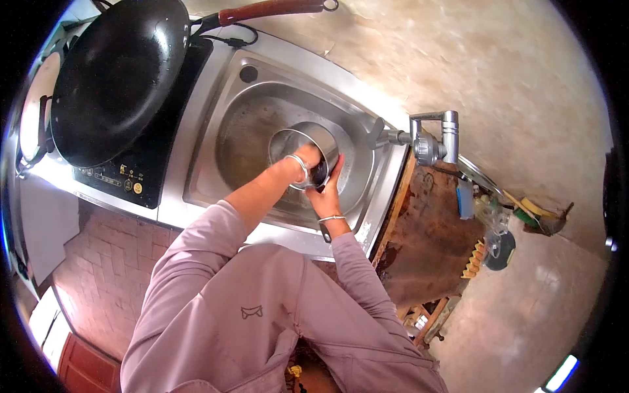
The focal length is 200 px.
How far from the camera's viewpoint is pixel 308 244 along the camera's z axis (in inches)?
19.99

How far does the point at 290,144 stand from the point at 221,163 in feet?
0.66

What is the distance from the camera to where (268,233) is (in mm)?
497

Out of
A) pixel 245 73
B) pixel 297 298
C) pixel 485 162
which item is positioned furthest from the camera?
pixel 485 162

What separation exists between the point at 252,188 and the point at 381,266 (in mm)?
563

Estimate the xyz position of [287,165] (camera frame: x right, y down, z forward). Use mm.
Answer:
(-42, -58, 344)

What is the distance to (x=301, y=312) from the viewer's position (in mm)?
262

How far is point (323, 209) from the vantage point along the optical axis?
39.7 centimetres

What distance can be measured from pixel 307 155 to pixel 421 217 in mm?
554

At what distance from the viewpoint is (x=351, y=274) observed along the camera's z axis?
355 mm

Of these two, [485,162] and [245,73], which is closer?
[245,73]

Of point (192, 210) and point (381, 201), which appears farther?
point (381, 201)

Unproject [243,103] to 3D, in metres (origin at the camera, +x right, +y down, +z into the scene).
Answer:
(-0.182, -0.254, 0.470)

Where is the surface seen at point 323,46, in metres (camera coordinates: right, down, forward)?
(0.027, -0.346, 0.358)

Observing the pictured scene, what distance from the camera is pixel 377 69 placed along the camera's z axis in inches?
15.33

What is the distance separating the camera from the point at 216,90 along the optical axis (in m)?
0.34

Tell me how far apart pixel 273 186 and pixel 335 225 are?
0.14m

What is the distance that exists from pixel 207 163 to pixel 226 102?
0.434 feet

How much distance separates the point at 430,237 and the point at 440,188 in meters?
0.22

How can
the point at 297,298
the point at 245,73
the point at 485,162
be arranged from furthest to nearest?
the point at 485,162 > the point at 245,73 > the point at 297,298

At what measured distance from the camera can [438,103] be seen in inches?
15.47

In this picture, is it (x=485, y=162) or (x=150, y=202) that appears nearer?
(x=150, y=202)

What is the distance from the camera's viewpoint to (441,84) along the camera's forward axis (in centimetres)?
31.5
